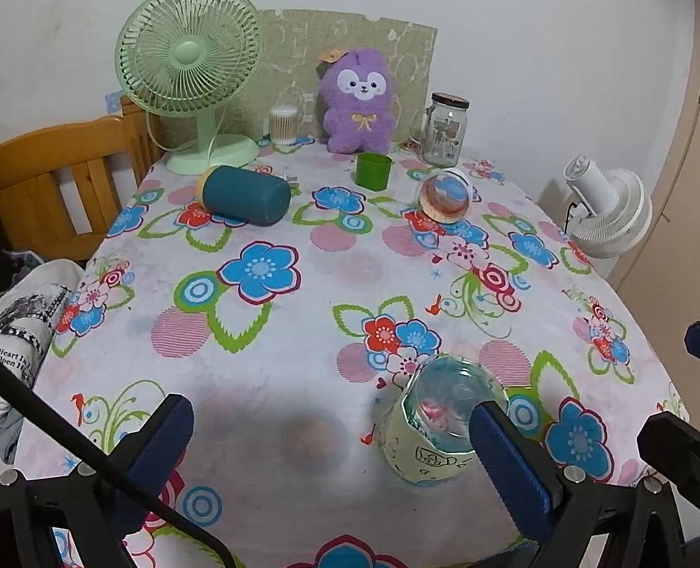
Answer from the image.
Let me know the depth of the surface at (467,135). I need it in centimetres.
71.9
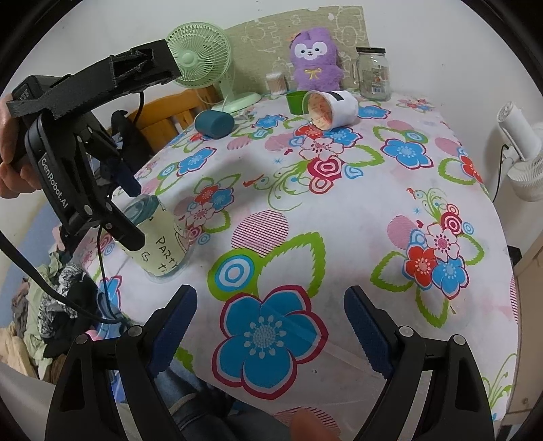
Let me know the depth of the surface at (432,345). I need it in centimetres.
5.7
